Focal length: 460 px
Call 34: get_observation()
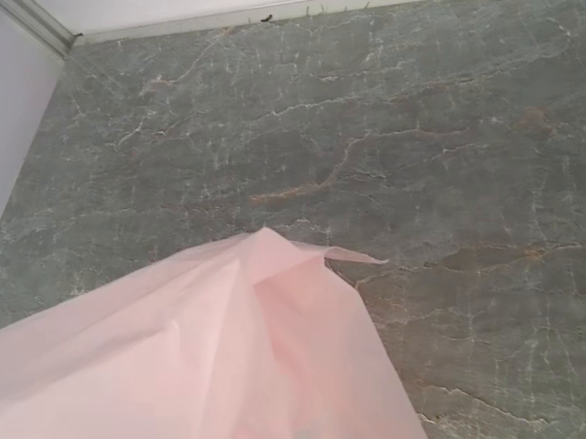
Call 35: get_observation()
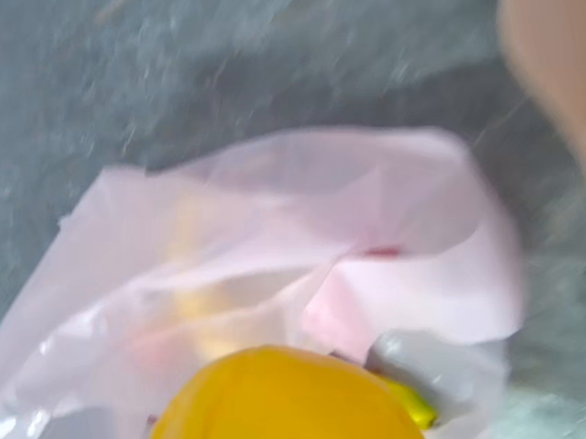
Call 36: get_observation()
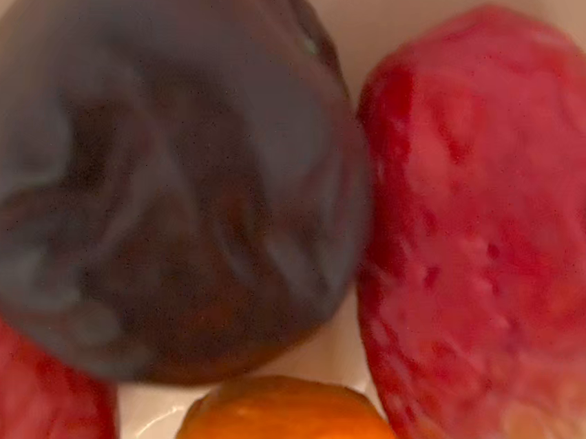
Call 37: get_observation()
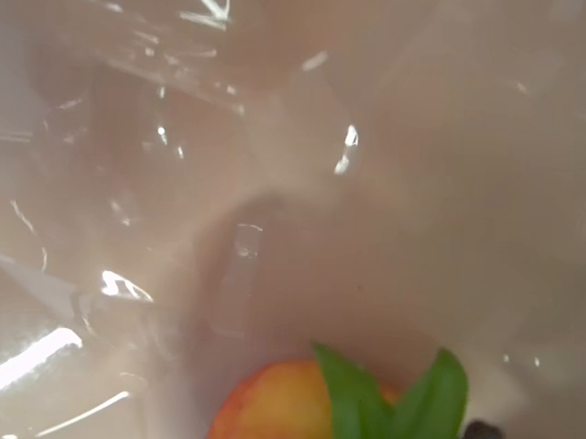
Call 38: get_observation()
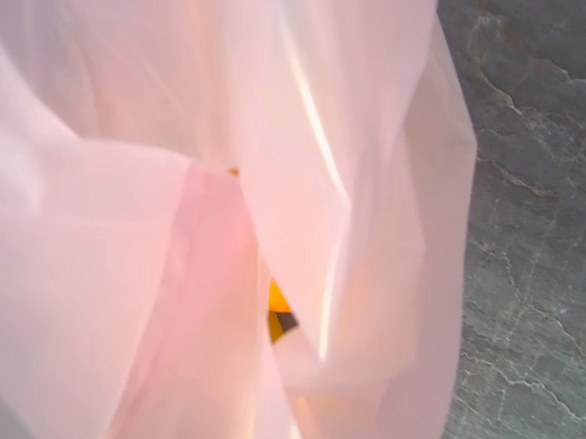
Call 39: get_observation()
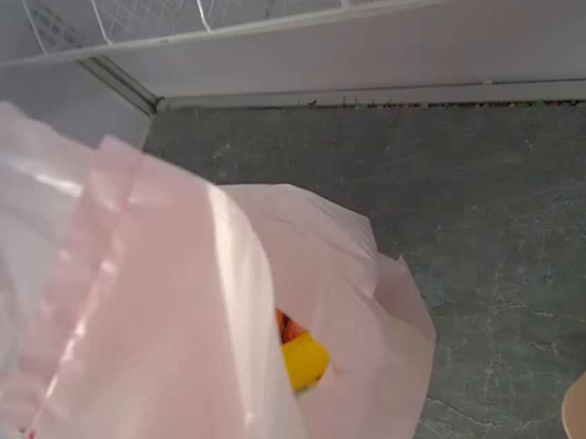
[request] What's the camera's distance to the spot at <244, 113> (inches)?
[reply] approximately 29.0 inches
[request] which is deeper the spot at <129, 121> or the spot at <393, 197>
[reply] the spot at <129, 121>
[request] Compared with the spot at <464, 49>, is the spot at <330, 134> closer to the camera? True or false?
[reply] false
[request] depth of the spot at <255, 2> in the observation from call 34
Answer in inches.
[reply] approximately 21.6 inches
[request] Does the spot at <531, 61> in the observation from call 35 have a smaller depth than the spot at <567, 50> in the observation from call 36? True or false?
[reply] false
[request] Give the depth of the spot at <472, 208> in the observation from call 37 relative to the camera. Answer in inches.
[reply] approximately 3.1 inches
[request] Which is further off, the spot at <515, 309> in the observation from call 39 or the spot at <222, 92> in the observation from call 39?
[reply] the spot at <222, 92> in the observation from call 39
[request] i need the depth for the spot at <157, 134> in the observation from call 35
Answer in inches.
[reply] approximately 13.3 inches
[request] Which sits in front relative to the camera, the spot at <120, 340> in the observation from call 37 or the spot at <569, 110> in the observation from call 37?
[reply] the spot at <569, 110> in the observation from call 37
